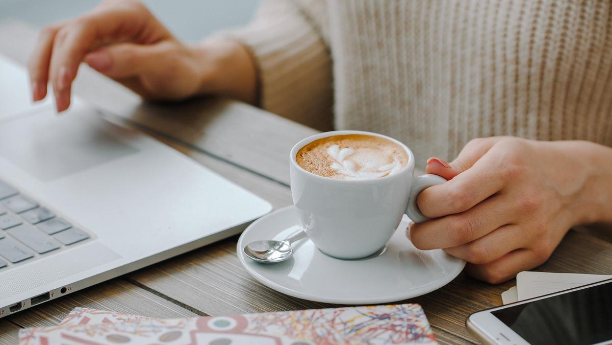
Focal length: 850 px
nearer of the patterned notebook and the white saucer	The patterned notebook.
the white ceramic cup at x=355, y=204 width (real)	8.5 centimetres.
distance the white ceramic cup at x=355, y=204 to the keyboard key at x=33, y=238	23.6 centimetres.
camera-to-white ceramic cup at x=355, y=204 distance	56.0 centimetres.
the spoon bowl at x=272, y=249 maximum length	4.3 centimetres.
